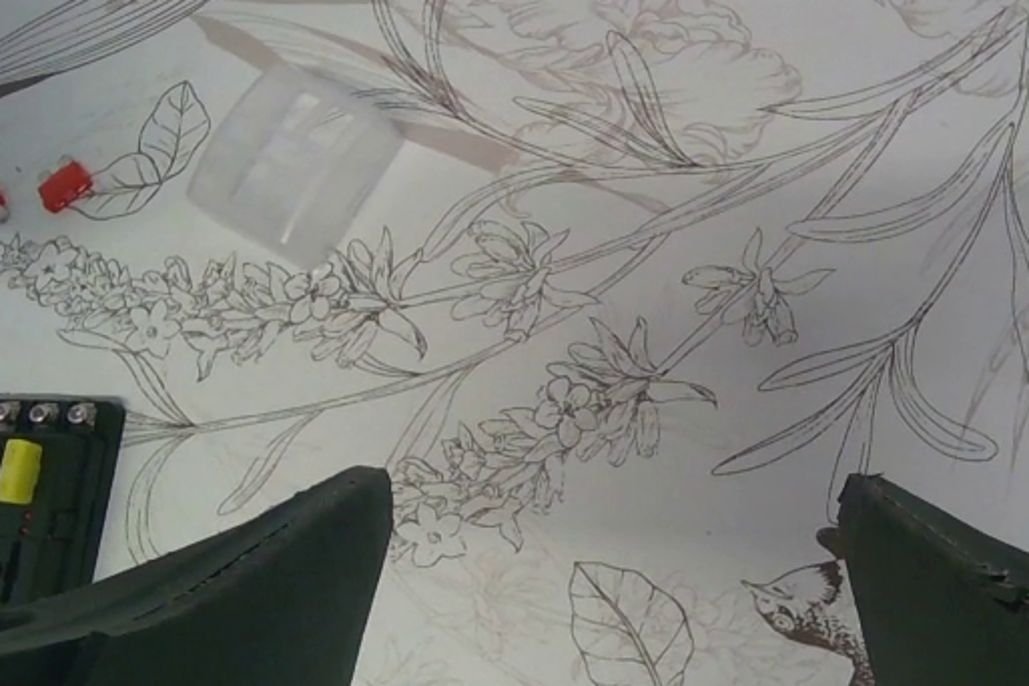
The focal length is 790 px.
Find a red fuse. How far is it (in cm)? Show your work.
Location: (69, 181)
Endpoints: (45, 207), (83, 169)
Span in pixels = √((83 − 45)² + (207 − 169)²) = 54 px
Real span ≈ 2.0 cm
Distance from the camera = focal length × real span ÷ span in pixels = 790 × 2.0 ÷ 54 = 29.3 cm
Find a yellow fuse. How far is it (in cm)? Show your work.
Location: (21, 466)
Endpoints: (11, 503), (26, 442)
Span in pixels = √((26 − 11)² + (503 − 442)²) = 63 px
Real span ≈ 1.9 cm
Distance from the camera = focal length × real span ÷ span in pixels = 790 × 1.9 ÷ 63 = 23.8 cm
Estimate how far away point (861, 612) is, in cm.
14.0
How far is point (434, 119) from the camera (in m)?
0.282
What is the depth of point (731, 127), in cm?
26.4
